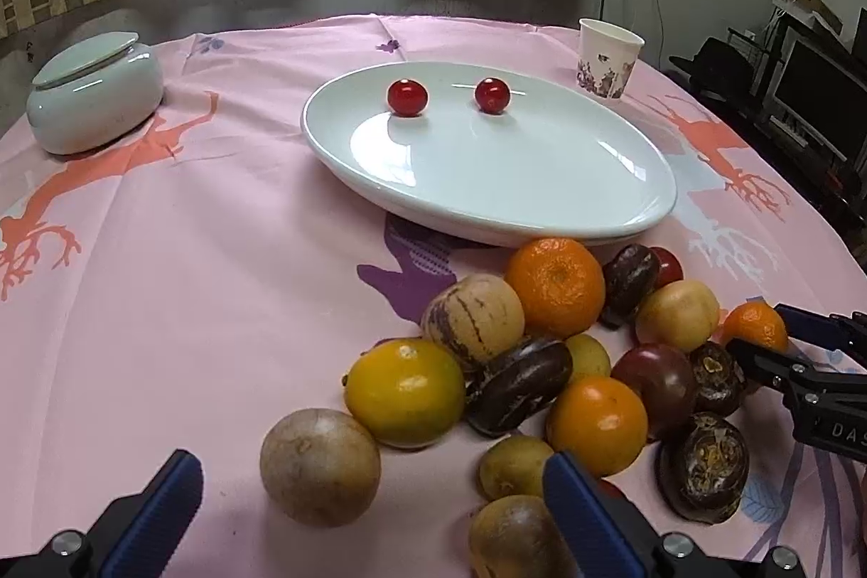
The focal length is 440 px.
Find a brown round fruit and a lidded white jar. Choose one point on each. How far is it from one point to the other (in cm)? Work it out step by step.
Brown round fruit: at (320, 467), depth ≈ 12.7 cm
Lidded white jar: at (96, 94), depth ≈ 27.0 cm
Gap in the image plane ≈ 31.7 cm
Depth gap = 27.0 − 12.7 = 14.3 cm
Distance = √(gap in the image plane² + depth gap²) = √(31.7² + 14.3²) = 34.8 cm
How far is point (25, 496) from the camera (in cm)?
13.3
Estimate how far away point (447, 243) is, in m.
0.225
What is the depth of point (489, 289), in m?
0.160
